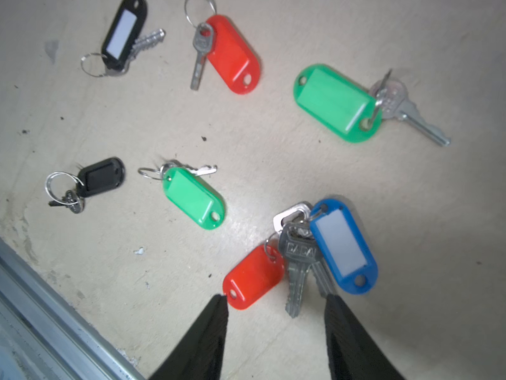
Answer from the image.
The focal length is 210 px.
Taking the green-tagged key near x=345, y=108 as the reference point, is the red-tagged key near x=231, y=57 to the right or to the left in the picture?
left
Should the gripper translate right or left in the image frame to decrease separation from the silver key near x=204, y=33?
left
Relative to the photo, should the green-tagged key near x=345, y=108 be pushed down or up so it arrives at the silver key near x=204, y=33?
up
